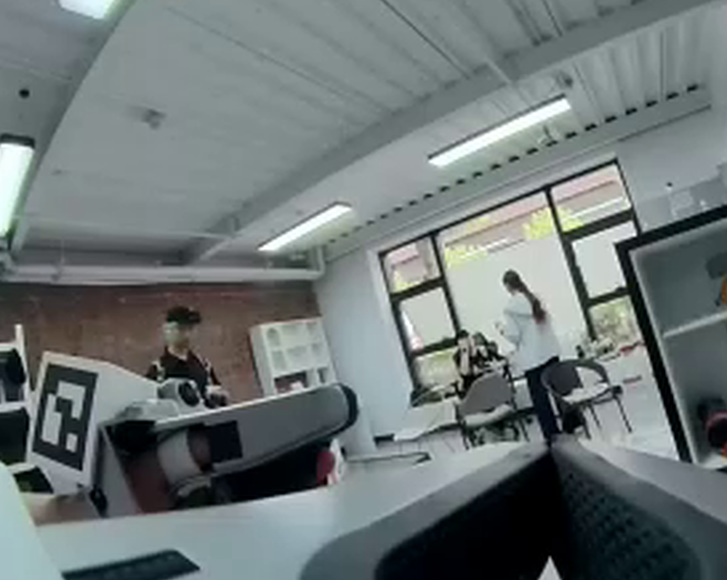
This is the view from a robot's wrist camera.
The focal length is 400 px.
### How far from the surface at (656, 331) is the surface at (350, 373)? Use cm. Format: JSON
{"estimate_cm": 477}

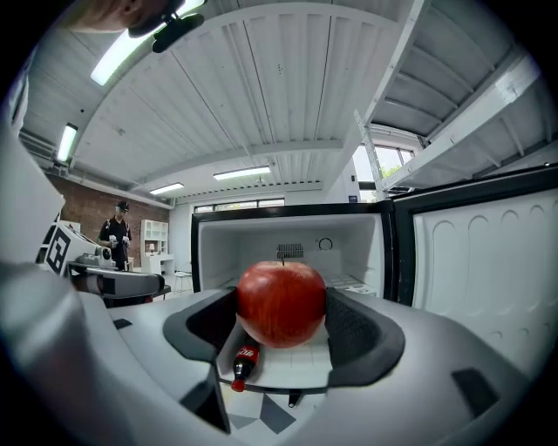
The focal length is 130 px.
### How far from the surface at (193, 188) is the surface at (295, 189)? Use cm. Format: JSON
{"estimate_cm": 313}

